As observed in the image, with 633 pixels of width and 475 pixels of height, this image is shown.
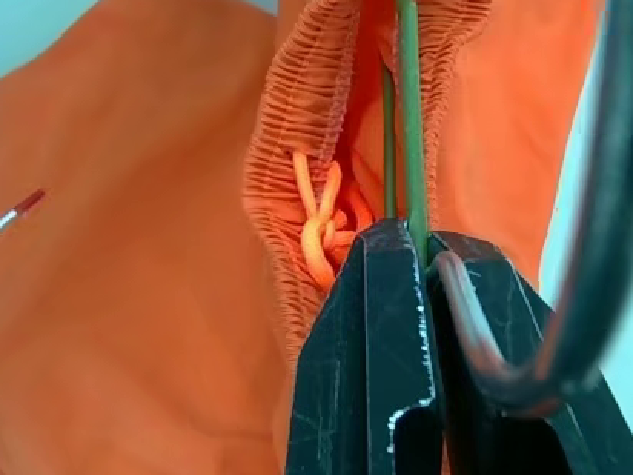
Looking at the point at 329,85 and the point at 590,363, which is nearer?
the point at 590,363

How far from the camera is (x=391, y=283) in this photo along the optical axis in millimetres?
72

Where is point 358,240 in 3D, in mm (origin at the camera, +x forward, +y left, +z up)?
(84, -6, 0)

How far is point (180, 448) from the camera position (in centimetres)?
24.8

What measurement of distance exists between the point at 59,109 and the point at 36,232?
0.206ft

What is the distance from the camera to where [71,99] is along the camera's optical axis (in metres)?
0.30

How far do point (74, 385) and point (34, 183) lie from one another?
0.313 feet

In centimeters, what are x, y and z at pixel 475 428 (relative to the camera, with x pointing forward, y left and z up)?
(6.2, -1.6, -2.0)

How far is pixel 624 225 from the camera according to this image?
0.191 feet

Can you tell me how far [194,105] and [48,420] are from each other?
5.91 inches

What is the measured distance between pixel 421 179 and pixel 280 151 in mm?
38

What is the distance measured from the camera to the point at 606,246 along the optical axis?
6.0 cm

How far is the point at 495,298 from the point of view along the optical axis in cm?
6.9

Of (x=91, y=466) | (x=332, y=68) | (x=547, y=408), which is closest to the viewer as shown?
(x=547, y=408)

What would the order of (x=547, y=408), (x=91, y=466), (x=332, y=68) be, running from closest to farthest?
(x=547, y=408)
(x=332, y=68)
(x=91, y=466)

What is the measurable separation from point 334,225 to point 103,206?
0.19 meters

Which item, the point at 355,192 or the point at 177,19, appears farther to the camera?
the point at 177,19

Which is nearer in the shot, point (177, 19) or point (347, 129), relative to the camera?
point (347, 129)

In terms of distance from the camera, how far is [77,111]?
0.984 ft

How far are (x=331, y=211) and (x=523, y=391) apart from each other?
0.07 metres

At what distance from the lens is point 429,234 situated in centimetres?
9.2

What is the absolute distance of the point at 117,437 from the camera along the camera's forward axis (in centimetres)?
24.6

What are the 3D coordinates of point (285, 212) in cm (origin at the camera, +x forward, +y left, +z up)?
(13.0, 0.6, 0.5)
